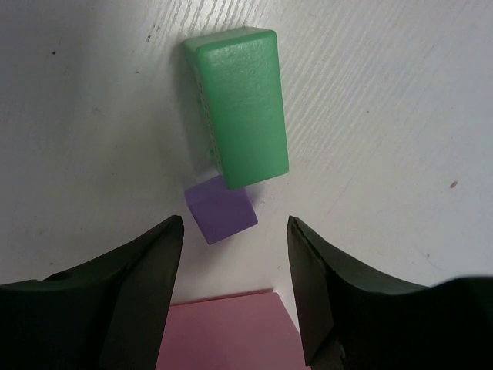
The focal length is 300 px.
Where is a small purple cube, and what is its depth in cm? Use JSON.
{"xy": [220, 207], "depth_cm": 15.1}
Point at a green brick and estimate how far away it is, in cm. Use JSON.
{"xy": [239, 104], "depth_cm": 11.2}
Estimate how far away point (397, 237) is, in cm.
23.7
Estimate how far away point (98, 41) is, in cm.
11.4
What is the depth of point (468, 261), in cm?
29.7
